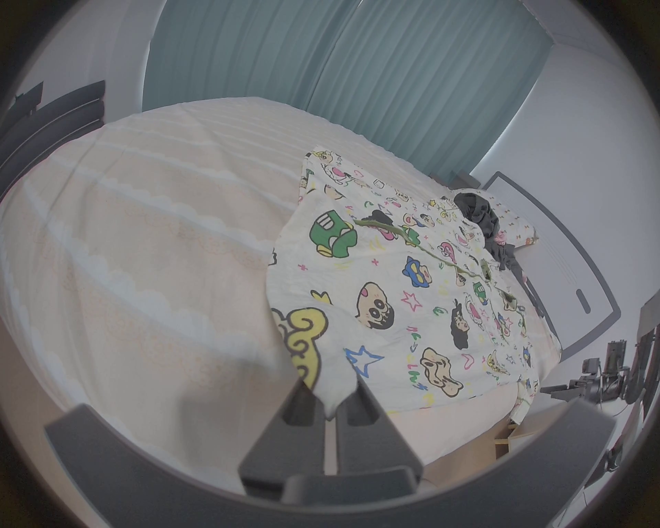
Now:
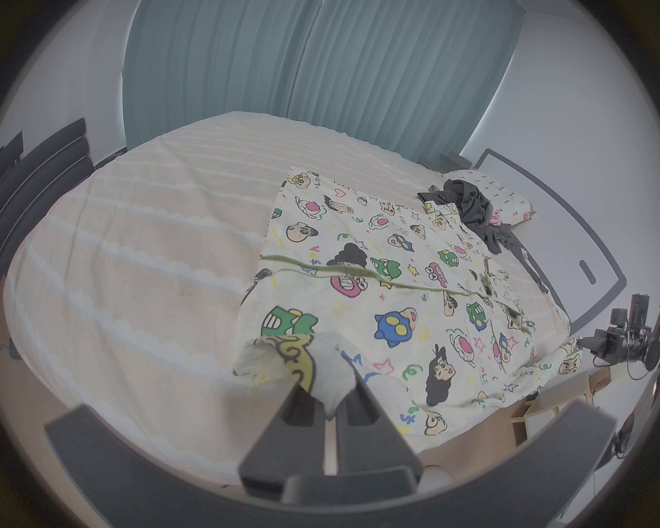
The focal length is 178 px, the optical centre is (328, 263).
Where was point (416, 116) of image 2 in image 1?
[433, 129]
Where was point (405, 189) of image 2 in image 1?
[418, 192]
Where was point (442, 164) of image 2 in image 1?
[451, 181]
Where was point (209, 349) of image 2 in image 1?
[203, 305]
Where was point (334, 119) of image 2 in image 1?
[353, 121]
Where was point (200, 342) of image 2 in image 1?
[192, 295]
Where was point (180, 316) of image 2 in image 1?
[173, 260]
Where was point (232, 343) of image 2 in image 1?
[235, 303]
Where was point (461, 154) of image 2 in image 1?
[471, 173]
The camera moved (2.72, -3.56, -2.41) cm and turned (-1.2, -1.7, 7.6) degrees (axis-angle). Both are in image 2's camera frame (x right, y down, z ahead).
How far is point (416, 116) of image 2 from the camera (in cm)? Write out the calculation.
Same point in image 1: (433, 129)
Lens distortion: too large to triangulate
Depth by eye ≈ 114.5 cm
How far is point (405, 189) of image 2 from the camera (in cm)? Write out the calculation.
Same point in image 1: (418, 192)
Lens distortion: too large to triangulate
Depth by eye ≈ 55.0 cm
